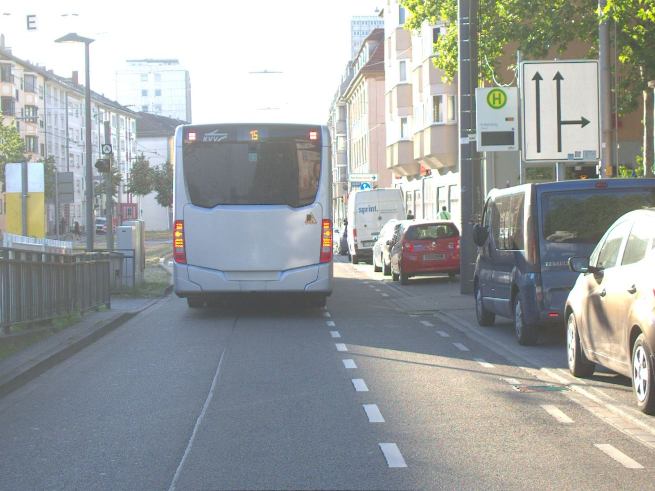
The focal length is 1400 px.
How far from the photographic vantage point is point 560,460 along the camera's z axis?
360 inches

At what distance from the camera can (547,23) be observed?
40.7m

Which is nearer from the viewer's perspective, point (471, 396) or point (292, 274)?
point (471, 396)

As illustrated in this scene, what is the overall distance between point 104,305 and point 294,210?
3345 mm

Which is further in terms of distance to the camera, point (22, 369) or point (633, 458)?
point (22, 369)

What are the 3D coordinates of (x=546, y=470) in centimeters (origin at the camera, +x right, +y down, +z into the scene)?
(136, 139, 872)

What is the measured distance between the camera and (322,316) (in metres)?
22.7

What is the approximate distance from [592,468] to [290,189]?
1310cm

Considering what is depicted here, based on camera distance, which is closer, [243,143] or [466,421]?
[466,421]

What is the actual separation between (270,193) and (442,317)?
345cm

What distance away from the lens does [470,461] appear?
9.04 meters

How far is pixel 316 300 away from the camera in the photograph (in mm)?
24385

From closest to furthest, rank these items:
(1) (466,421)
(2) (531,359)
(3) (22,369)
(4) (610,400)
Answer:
(1) (466,421) < (4) (610,400) < (3) (22,369) < (2) (531,359)

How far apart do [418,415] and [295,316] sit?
11.6 m

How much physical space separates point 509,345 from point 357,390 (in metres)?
4.97

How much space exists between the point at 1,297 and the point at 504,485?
25.5ft

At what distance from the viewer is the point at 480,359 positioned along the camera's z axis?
52.1ft

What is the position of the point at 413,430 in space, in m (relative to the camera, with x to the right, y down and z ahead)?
(0.64, 1.35, 10.37)

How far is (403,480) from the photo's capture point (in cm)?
836

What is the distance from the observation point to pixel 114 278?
910 inches

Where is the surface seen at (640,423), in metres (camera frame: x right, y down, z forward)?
(2.39, 1.35, 10.76)

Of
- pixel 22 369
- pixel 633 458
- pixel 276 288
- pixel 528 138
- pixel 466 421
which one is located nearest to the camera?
pixel 633 458

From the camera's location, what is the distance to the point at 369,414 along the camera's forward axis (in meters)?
11.2
